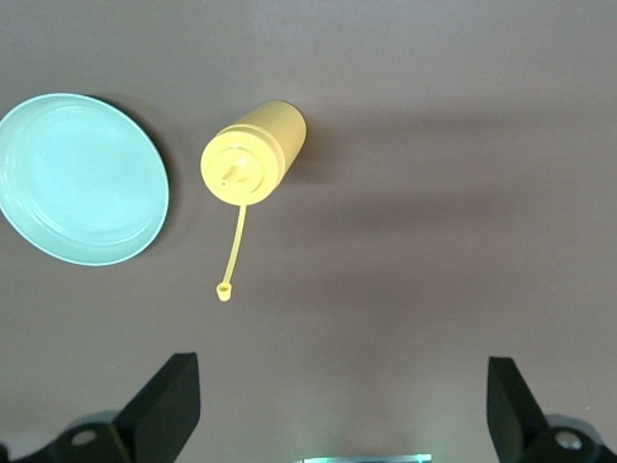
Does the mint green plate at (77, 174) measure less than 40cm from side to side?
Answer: yes
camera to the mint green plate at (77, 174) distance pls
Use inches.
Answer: about 21.9in
